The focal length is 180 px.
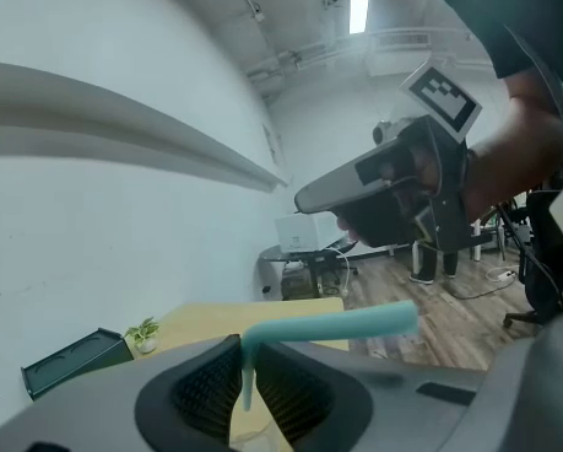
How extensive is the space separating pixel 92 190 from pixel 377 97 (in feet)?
12.155

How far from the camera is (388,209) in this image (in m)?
0.182

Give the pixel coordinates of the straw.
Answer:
[339, 327]

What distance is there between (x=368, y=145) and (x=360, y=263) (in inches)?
71.91

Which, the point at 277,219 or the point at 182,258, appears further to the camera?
the point at 277,219

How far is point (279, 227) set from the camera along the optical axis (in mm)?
1254

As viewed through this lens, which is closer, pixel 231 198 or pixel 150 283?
pixel 150 283

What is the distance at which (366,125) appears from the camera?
2.776m

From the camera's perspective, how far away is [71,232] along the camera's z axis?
29.9cm

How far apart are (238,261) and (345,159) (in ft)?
8.193

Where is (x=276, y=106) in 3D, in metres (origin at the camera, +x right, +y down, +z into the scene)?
(-0.018, -2.060, 2.973)

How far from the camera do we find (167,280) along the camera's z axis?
60.1cm

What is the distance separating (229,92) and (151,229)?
1381mm

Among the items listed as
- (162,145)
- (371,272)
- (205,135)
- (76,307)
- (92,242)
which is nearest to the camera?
(76,307)

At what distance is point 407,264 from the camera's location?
2.296 m

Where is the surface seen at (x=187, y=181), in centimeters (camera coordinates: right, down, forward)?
(-46.6, -23.7, 84.8)

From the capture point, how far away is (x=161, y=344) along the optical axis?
0.365m

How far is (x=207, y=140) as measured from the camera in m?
0.889
